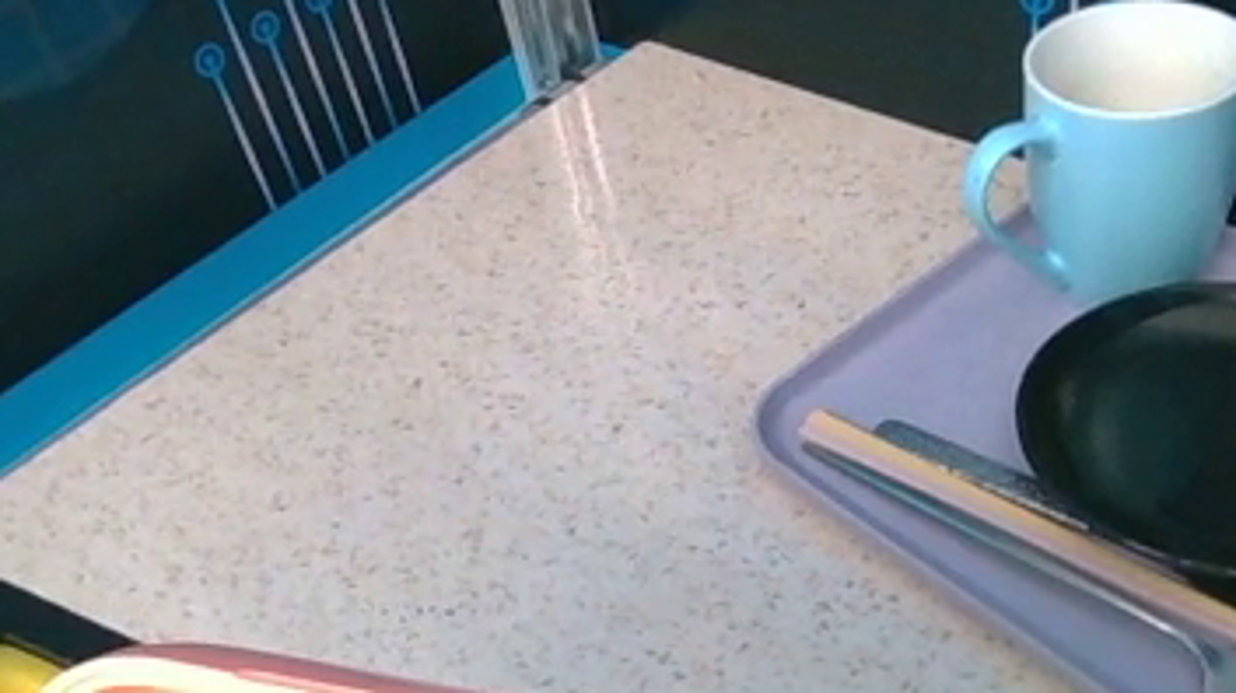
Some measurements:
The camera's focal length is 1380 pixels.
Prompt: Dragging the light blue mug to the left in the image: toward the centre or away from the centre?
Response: toward the centre

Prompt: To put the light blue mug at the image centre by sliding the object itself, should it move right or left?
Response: left

